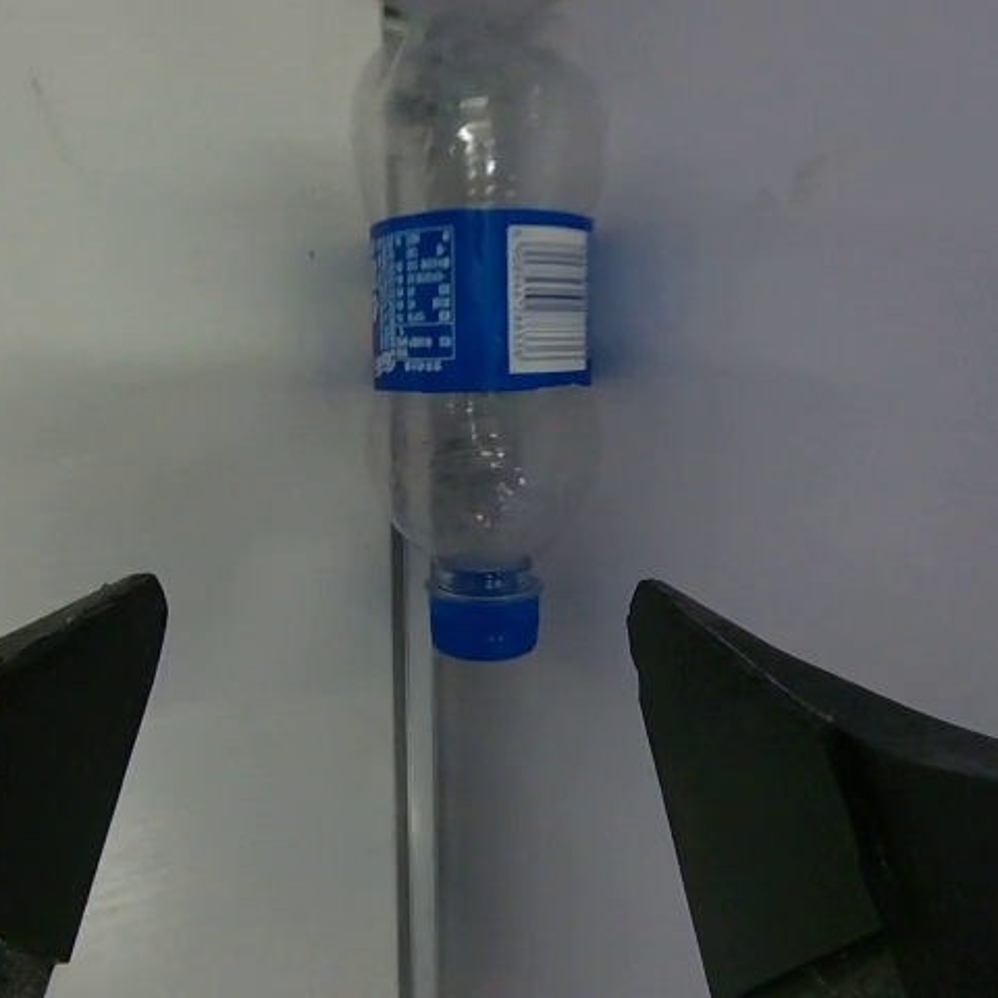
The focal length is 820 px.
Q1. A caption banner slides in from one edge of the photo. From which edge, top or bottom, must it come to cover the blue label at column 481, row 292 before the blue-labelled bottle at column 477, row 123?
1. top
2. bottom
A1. 2

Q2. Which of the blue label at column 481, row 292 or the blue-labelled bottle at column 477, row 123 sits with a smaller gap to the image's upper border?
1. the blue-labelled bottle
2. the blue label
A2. 1

